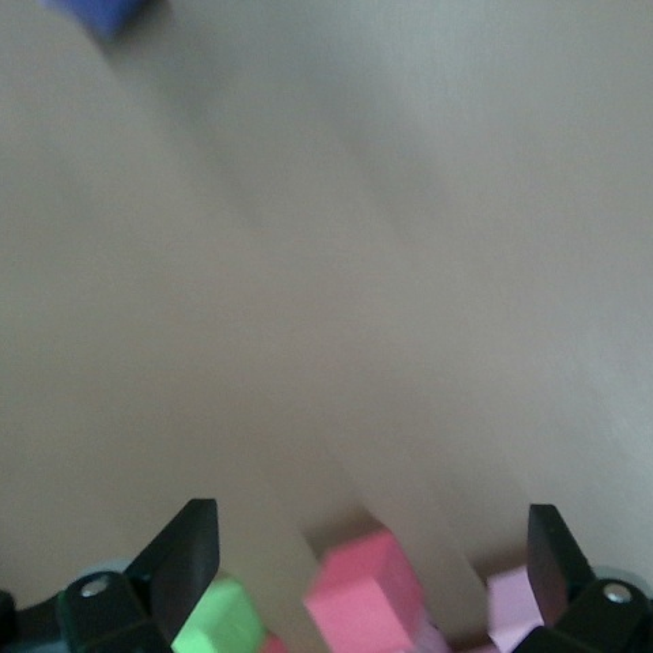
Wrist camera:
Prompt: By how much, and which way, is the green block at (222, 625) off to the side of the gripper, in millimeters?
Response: Maybe 137 millimeters to the left.

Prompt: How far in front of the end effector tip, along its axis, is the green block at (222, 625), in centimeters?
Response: About 23.6 centimeters along the axis.

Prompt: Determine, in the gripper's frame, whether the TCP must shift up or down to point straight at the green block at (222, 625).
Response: It's down in the gripper's frame.

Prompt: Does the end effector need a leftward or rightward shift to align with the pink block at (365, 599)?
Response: Left, that's it.

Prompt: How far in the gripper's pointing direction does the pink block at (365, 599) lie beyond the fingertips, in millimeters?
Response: Roughly 191 millimeters.

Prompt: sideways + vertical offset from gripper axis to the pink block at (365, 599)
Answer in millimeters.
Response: The gripper should go 19 millimeters to the left and 142 millimeters down.

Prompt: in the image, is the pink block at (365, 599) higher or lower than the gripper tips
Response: In the image, the pink block at (365, 599) appears lower than the gripper tips.

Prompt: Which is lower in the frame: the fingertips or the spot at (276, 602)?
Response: In the frame, the spot at (276, 602) appears lower than the fingertips.

